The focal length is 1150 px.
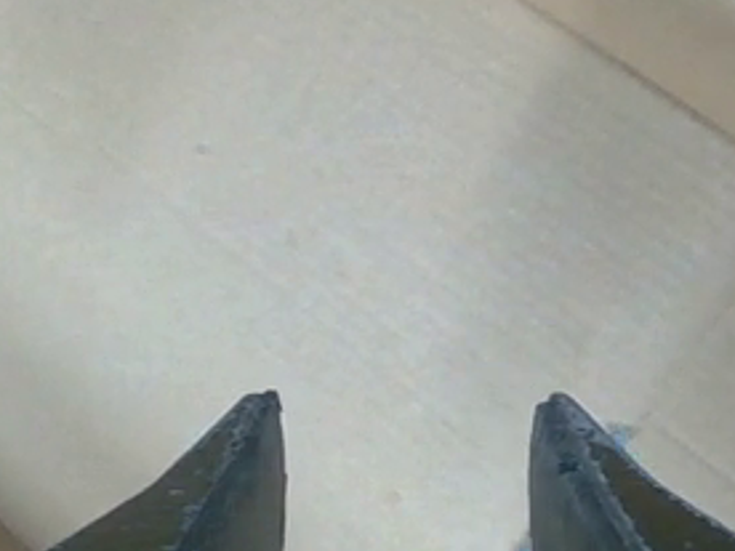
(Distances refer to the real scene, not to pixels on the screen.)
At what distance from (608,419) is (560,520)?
0.398 feet

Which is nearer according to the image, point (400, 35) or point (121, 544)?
point (121, 544)

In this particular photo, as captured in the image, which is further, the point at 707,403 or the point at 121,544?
the point at 707,403

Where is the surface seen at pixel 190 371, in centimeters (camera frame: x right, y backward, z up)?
(-4.1, -27.0, -2.2)

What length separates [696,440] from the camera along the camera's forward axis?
221 mm

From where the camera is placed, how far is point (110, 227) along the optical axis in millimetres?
277

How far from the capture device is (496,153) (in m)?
0.234

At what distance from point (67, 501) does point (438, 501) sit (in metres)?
0.100

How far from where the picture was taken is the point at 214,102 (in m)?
0.262

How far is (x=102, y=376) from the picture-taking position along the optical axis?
0.282 metres

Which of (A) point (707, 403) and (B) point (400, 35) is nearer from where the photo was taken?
(A) point (707, 403)

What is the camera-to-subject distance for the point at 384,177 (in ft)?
0.805

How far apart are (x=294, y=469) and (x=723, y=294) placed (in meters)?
0.103

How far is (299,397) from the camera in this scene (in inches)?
10.18

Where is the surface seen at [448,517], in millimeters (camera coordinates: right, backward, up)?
(18, -245, -52)

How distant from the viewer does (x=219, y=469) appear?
113 mm

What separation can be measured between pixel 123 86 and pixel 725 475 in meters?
0.160

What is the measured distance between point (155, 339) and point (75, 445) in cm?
3.7

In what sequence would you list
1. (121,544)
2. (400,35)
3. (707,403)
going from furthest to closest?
(400,35)
(707,403)
(121,544)

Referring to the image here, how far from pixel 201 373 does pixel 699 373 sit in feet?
0.374

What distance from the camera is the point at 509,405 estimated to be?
237 millimetres

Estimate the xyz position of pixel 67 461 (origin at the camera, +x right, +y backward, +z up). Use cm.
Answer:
(-7.4, -28.9, -4.6)

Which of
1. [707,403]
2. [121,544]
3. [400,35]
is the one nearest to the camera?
[121,544]
